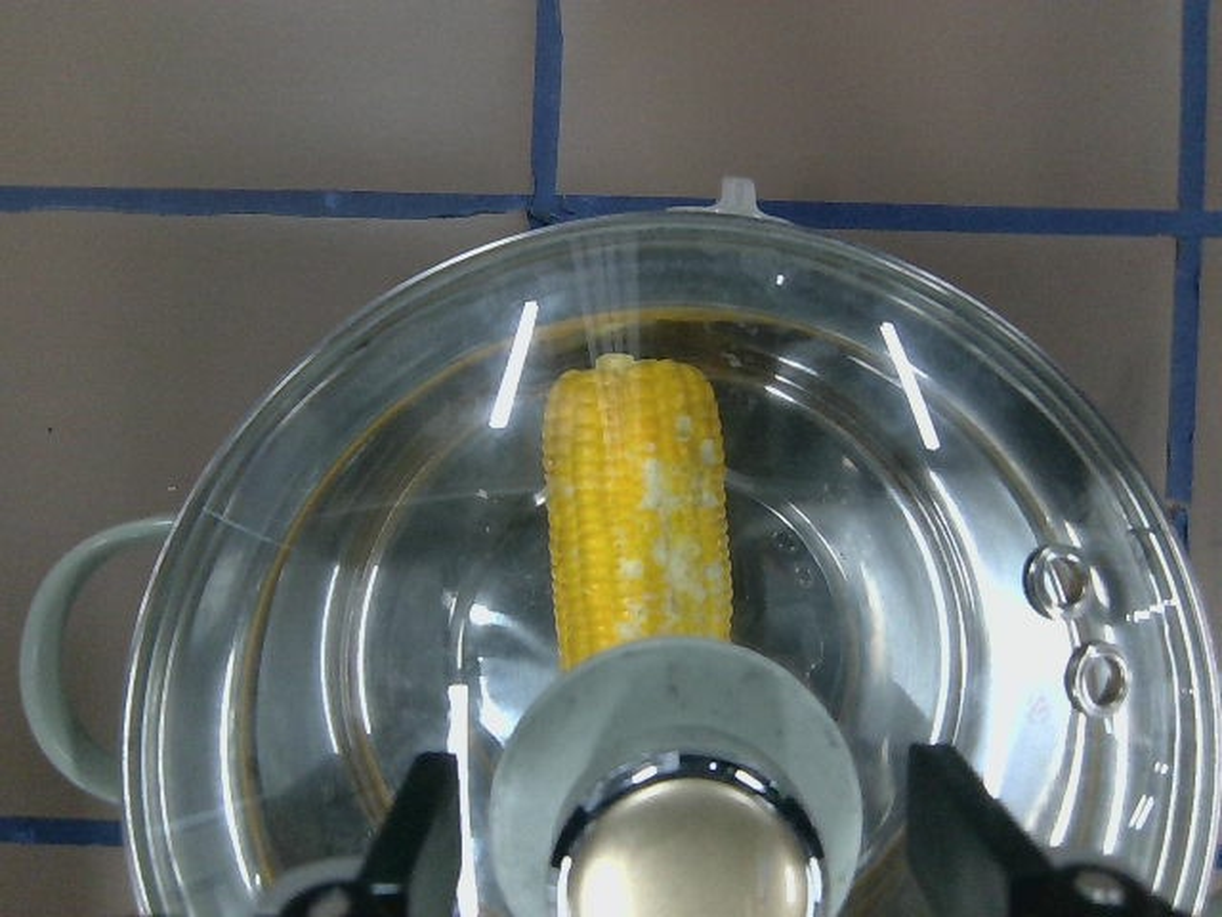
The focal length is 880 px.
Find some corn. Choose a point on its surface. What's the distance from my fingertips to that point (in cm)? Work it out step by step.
Where the fingertips would meet: at (682, 784), depth ≈ 16.0 cm
Corn: at (634, 457), depth ≈ 23.5 cm
Ahead = object depth − fingertip depth = 23.5 − 16.0 = 7.5 cm
Right of the fingertips ≈ -0.8 cm
Down from the fingertips ≈ -5.9 cm
Distance = √(ahead² + right² + down²) = √(7.5² + (-0.8)² + (-5.9)²) = 9.6 cm
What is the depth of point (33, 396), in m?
0.33
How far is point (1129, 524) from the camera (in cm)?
19.6
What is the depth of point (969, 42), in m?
0.33
